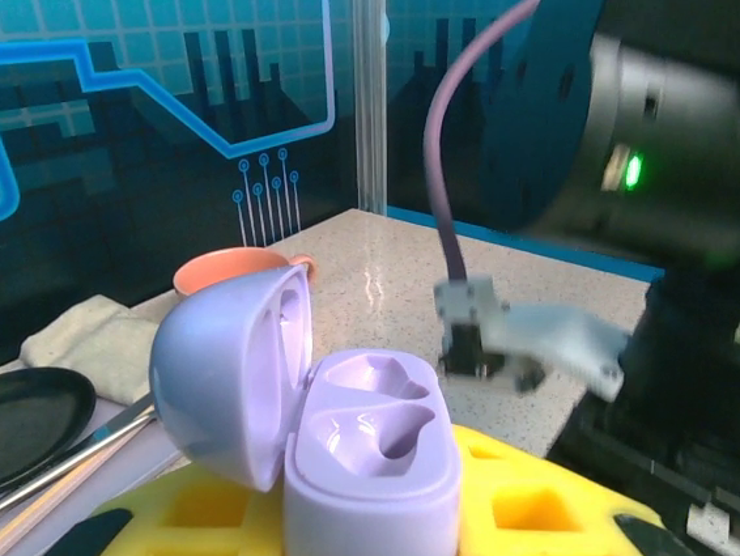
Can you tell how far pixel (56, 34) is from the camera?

Relative to the camera, pixel (56, 34) sits at a depth of 47.9 centimeters.

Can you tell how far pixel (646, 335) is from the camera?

Relative to the camera, pixel (646, 335) sits at a depth of 17.6 centimeters.

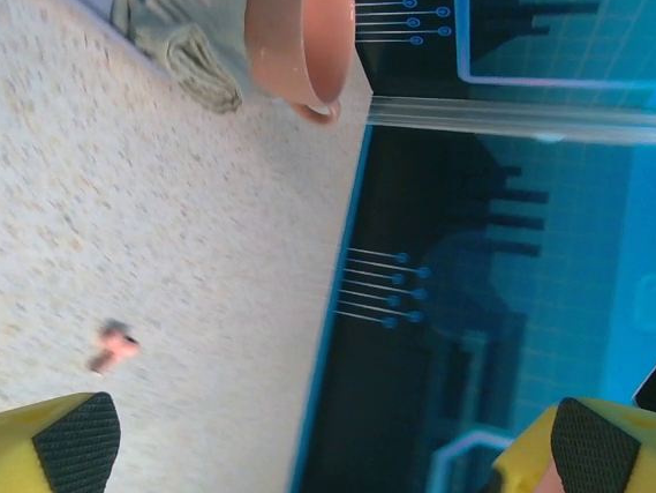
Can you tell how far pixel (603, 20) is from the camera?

Relative to the camera, pixel (603, 20) sits at a depth of 51.3 centimeters.

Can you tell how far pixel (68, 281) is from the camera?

Relative to the camera, pixel (68, 281) sits at a depth of 25.4 centimeters.

